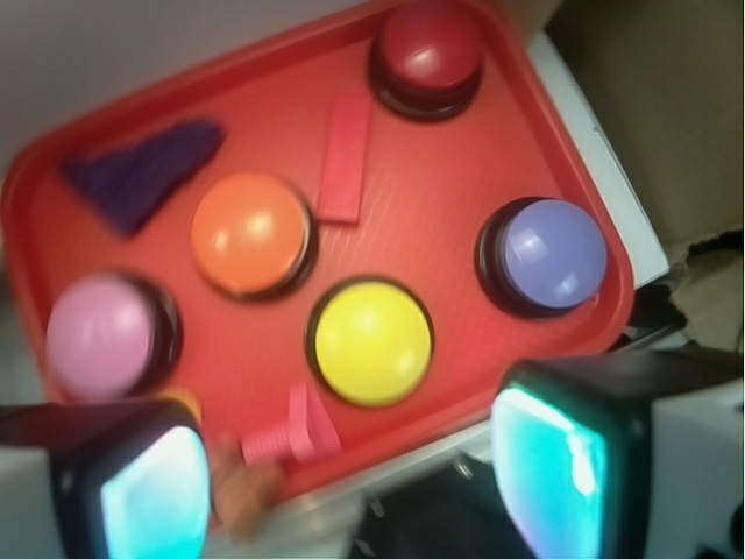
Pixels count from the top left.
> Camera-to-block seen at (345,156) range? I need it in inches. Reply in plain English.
The depth is 10.7 inches.
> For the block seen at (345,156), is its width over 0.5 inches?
Yes.
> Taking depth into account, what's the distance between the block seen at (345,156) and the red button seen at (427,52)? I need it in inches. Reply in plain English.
That's roughly 3.5 inches.
